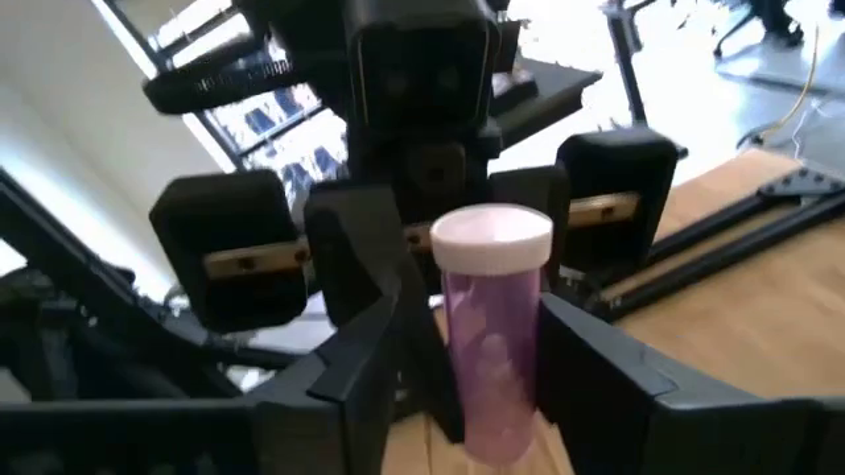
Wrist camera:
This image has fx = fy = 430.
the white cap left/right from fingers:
2 mm to the right.
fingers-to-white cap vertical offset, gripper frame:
25 mm up.
